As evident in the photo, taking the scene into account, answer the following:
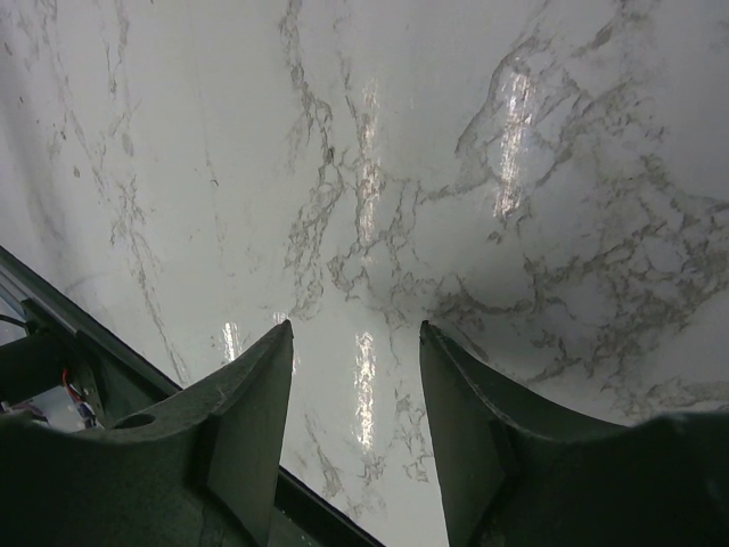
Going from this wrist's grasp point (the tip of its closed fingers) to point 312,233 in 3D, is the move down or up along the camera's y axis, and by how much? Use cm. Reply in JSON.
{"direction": "up", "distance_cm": 3.7}

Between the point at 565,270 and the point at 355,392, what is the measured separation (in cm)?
10.5

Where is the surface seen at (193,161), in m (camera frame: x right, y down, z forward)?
(-0.081, -0.054, 0.211)

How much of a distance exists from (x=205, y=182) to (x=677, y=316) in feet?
0.622

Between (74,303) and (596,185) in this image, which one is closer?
(596,185)

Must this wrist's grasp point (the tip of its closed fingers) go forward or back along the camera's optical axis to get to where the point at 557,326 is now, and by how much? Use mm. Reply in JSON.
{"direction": "back", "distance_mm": 27}

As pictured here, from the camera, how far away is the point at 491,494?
0.232ft

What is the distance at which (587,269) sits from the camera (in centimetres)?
11.2

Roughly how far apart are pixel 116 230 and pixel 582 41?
0.967ft

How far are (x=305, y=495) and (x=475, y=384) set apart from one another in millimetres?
199

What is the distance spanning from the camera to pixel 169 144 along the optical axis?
0.220m

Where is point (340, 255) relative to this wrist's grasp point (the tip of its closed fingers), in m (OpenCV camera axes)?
(-0.007, -0.028, 0.019)

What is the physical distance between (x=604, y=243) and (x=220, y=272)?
17.9 centimetres

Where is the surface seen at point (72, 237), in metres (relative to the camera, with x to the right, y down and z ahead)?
(-0.239, -0.030, 0.363)

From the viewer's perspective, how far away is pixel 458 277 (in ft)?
0.452

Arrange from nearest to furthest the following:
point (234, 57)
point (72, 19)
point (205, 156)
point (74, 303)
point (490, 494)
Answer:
point (490, 494), point (234, 57), point (205, 156), point (72, 19), point (74, 303)

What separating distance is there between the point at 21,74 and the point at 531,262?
37.7 centimetres

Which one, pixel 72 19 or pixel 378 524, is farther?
pixel 72 19

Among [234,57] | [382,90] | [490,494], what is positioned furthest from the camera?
[234,57]

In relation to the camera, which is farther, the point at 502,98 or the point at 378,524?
the point at 378,524

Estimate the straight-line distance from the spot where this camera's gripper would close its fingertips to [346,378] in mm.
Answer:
48

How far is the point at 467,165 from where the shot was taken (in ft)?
0.406

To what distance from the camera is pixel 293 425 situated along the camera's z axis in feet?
0.764

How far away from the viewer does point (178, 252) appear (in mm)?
251

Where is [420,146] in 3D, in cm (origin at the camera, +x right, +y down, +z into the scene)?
(1.7, -3.8, 13.1)

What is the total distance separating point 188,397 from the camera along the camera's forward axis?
0.088m

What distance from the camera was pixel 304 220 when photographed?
0.571 feet
